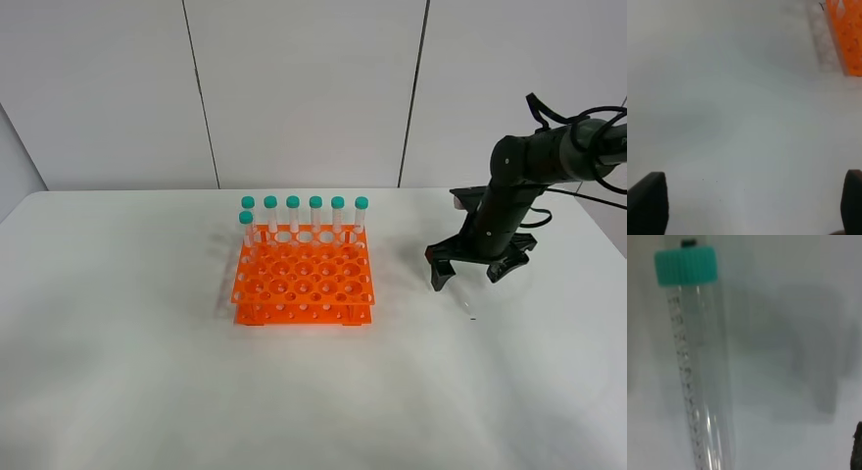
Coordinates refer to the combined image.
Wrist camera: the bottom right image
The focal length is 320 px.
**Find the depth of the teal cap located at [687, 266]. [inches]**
About 4.6 in

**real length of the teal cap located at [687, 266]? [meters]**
About 0.023 m

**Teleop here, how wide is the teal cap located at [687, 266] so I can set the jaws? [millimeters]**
About 13 mm

